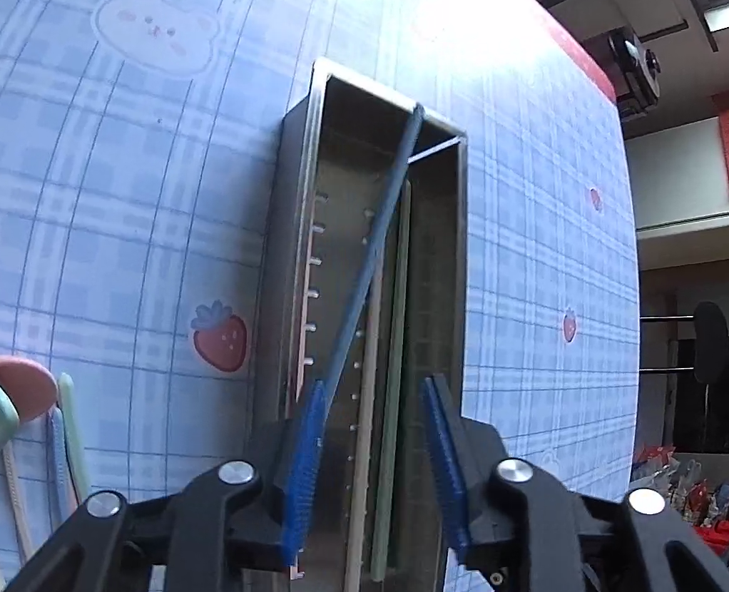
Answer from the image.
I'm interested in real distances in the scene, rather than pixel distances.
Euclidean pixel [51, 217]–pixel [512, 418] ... 30.6 centimetres
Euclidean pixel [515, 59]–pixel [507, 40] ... 2.1 centimetres
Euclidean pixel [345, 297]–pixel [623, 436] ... 41.2 centimetres
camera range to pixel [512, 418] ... 29.9 centimetres
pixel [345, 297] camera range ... 21.9 centimetres
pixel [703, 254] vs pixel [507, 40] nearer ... Pixel [507, 40]
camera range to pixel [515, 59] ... 35.2 centimetres
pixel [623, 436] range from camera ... 43.2 centimetres
